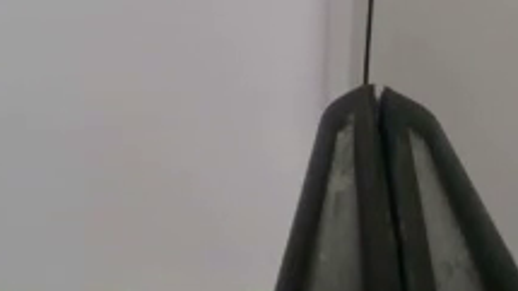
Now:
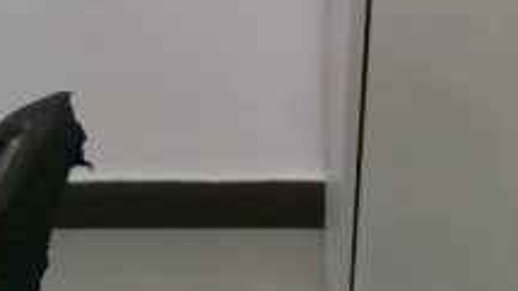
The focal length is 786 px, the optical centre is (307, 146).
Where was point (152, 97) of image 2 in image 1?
[172, 241]
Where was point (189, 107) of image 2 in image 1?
[203, 247]
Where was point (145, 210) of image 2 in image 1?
out of view
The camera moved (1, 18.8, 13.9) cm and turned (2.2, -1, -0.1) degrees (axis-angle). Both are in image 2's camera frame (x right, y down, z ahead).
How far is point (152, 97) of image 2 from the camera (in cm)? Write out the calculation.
Same point in image 1: (172, 241)
Lens distortion: small
Without the rotation = (172, 241) rotated by (-2.2, 1, 0.1) degrees = (185, 271)
Disparity in y = 271 - 97 = 174 px
Pixels from centre = 271 - 146 = 125 px
Depth = (focal length * move down - pixels from centre * move ahead) / disparity = (786 * 18.8 - 125 * 13.9) / 174 = (14776.8 - 1737.5) / 174 = 13039.3 / 174 = 74.9 cm
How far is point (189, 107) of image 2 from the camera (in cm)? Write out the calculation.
Same point in image 1: (203, 247)
Lens distortion: small
Without the rotation = (203, 247) rotated by (-2.2, 1, 0.1) degrees = (216, 277)
Disparity in y = 277 - 107 = 170 px
Pixels from centre = 277 - 146 = 131 px
Depth = (focal length * move down - pixels from centre * move ahead) / disparity = (786 * 18.8 - 131 * 13.9) / 170 = (14776.8 - 1820.9) / 170 = 12955.9 / 170 = 76.2 cm
